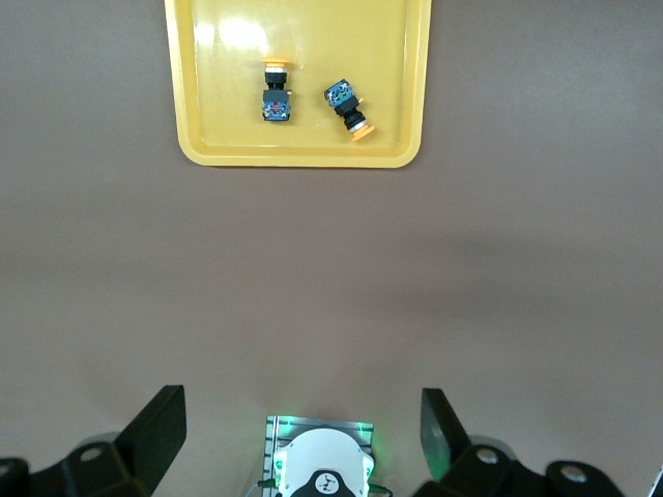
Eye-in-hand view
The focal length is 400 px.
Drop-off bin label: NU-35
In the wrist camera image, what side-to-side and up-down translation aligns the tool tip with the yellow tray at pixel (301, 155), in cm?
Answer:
left by 3.1 / up by 14.5
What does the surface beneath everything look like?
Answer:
A plain, smooth grey surface
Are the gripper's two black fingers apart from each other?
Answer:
Yes
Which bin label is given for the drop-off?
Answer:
NU-35
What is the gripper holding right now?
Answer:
Nothing
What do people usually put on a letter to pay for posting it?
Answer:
A postage stamp
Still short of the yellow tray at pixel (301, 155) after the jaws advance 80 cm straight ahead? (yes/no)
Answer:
No
